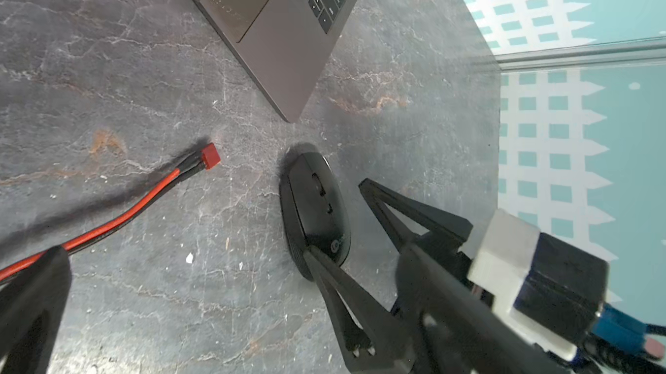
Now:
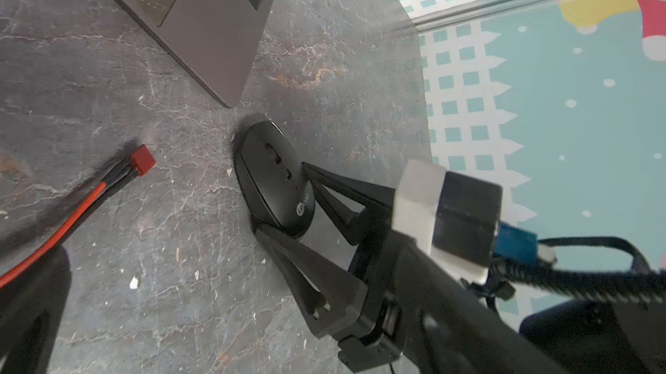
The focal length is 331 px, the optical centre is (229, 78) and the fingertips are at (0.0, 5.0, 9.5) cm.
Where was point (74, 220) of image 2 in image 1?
[151, 196]
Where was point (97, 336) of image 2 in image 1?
[156, 293]
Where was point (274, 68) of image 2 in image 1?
[336, 91]
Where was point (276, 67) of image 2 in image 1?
[338, 89]
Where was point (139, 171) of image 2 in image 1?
[206, 165]
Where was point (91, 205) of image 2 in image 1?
[165, 187]
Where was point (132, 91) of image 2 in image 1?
[209, 95]
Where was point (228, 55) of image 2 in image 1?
[294, 74]
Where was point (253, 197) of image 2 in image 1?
[292, 220]
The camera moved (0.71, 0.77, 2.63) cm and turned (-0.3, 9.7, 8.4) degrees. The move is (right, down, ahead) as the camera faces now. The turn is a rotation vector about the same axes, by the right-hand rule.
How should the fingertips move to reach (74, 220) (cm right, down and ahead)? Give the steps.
In image 1: (151, 196)
Lens distortion: small
With the camera's turn undone = (151, 196) rotated by (0.3, -9.7, -8.4) degrees = (109, 215)
Disparity in x = 109 - 74 = 35 px
Pixels from centre = 109 - 229 = -120 px
Depth = (focal length * move right - pixels from centre * move ahead) / disparity = (331 * 0.71 - (-120) * 2.63) / 35 = (235.01 - (-315.6)) / 35 = 550.61 / 35 = 15.7 cm
Right of the camera: about -7.4 cm
Down from the camera: about 6.3 cm
From the fingertips = (right, down, depth) - fingertips = (-7.4, 6.3, 15.7) - (0.0, 5.0, 9.5) = (-7.4, 1.3, 6.2) cm
Is that point where the fingertips would close? no
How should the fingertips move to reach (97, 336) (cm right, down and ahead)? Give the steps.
In image 1: (156, 293)
Lens distortion: small
With the camera's turn undone = (156, 293) rotated by (0.3, -9.7, -8.4) degrees = (129, 313)
Disparity in x = 129 - 97 = 32 px
Pixels from centre = 129 - 229 = -100 px
Depth = (focal length * move right - pixels from centre * move ahead) / disparity = (331 * 0.71 - (-100) * 2.63) / 32 = (235.01 - (-263)) / 32 = 498.01 / 32 = 15.6 cm
Right of the camera: about -6.3 cm
Down from the camera: about 11.4 cm
From the fingertips = (right, down, depth) - fingertips = (-6.3, 11.4, 15.6) - (0.0, 5.0, 9.5) = (-6.3, 6.4, 6.1) cm
Is that point where the fingertips would close? no
